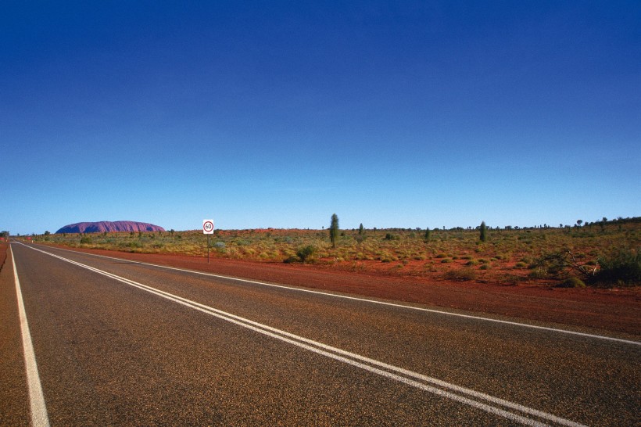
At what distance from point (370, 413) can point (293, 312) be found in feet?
14.8

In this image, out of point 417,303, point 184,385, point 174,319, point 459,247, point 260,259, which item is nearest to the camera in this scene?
point 184,385

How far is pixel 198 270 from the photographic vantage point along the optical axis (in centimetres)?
1739

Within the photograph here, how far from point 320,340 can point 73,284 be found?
11.9 metres

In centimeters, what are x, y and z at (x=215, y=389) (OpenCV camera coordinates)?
(-122, 205, 393)

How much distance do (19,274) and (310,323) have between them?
18.0 metres

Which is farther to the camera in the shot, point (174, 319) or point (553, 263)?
point (553, 263)

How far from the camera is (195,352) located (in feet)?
17.1

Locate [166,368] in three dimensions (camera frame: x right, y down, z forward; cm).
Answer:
(-211, 212, 461)

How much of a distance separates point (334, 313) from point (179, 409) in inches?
176

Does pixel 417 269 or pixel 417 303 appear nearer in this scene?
pixel 417 303

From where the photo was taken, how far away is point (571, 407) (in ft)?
11.1

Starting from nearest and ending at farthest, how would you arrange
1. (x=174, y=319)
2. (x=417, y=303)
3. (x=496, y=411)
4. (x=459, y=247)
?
1. (x=496, y=411)
2. (x=174, y=319)
3. (x=417, y=303)
4. (x=459, y=247)

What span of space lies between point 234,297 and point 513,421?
7.79 metres

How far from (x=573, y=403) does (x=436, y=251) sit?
3056 cm

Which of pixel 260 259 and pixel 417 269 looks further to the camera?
pixel 260 259

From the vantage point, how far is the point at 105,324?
6934 mm

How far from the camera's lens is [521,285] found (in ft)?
42.4

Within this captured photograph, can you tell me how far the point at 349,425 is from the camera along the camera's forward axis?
3.17m

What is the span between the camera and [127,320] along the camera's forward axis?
7281 mm

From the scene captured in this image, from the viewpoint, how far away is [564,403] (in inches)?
137

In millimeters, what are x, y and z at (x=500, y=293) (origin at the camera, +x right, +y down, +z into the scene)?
(5772, 2567, 10820)

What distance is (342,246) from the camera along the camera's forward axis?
40.0 metres
